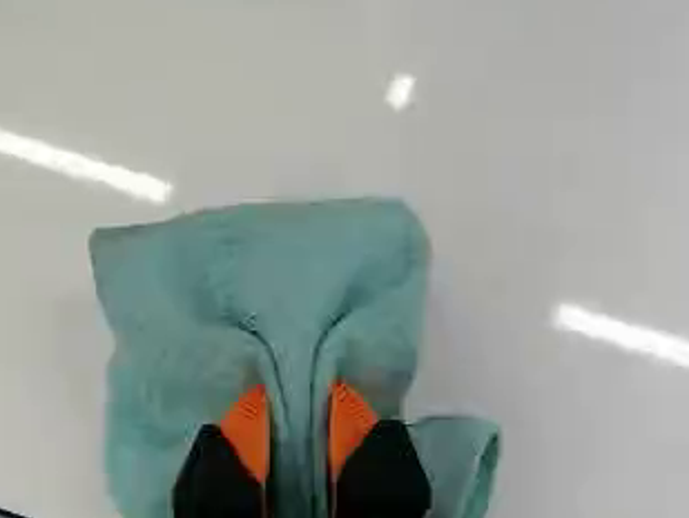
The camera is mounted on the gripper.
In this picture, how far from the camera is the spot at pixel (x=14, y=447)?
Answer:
The camera is 23.6 cm from the spot at pixel (x=14, y=447).
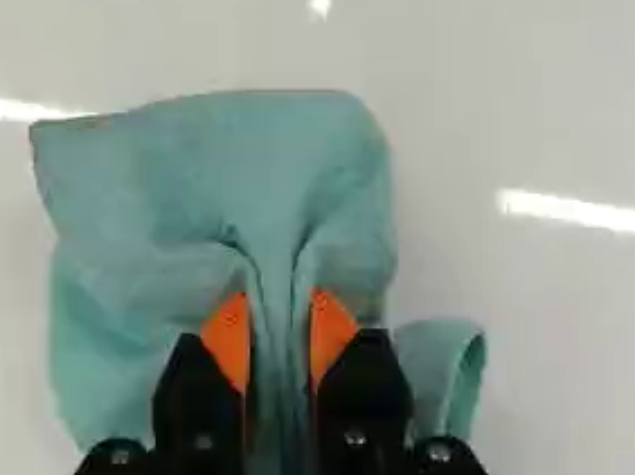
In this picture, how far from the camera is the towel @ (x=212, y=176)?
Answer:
The camera is 16.4 cm from the towel @ (x=212, y=176).
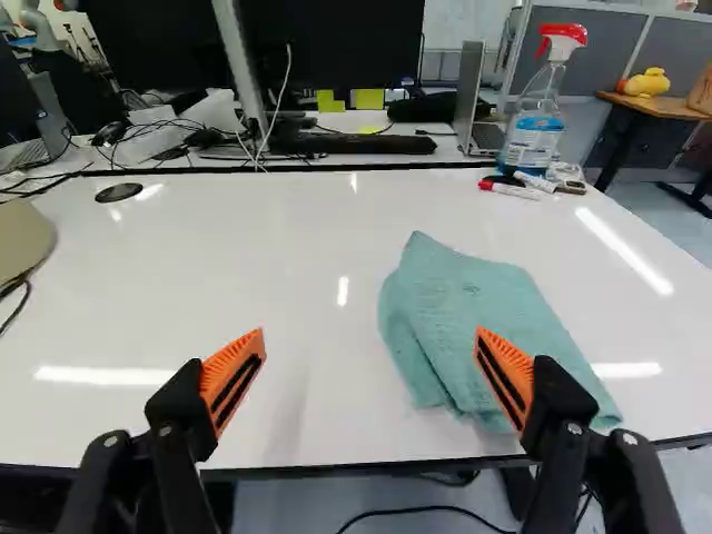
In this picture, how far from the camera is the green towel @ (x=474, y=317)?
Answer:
The camera is 27.0 cm from the green towel @ (x=474, y=317).
